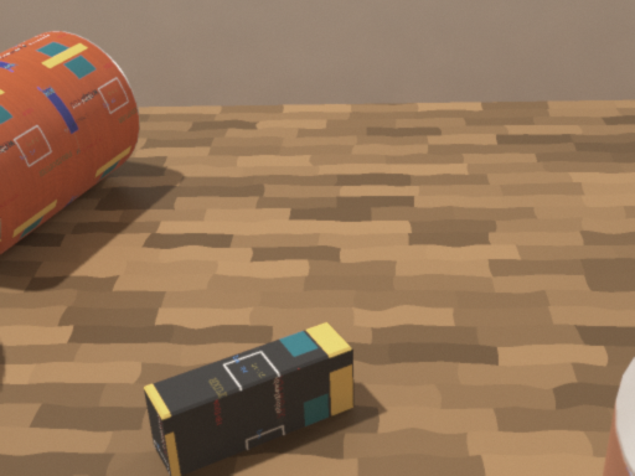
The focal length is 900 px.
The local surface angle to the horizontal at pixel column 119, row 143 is 76°.
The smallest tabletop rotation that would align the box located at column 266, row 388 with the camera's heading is 63°.
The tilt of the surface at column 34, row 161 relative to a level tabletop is 77°.
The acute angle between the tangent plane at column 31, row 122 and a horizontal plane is 55°.
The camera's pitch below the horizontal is 31°.
